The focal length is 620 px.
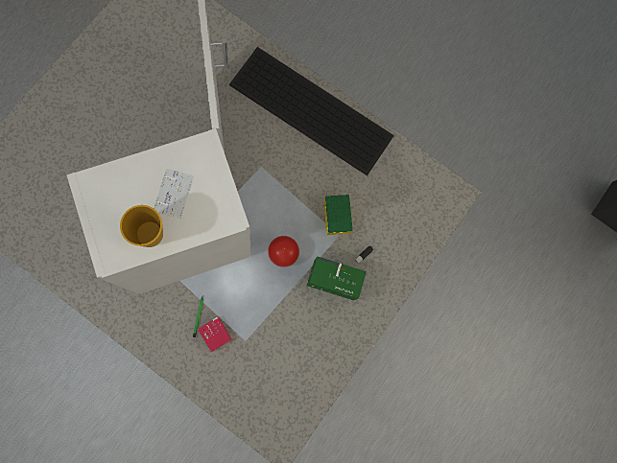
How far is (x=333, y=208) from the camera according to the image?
1.56m

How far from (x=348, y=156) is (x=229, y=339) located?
552mm

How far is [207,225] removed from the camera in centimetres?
116.2

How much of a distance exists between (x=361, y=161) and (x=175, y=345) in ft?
2.16

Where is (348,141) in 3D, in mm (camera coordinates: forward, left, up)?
(1620, -105, 235)

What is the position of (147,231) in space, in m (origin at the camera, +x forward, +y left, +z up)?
(1.147, 0.299, 0.000)

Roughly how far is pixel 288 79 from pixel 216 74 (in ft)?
0.63

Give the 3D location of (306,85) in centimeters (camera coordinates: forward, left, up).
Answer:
(163.3, 0.5, 38.4)

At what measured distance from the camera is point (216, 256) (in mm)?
1358

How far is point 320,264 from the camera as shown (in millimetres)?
1491

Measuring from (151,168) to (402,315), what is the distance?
1.33 metres

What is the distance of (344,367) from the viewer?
1.53 metres

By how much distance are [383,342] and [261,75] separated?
108.2 cm

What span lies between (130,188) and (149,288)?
38.2 centimetres

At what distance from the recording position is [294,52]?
239.7 cm

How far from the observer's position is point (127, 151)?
1579 mm

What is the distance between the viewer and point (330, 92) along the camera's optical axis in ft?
5.43

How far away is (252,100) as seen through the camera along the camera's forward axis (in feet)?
5.33
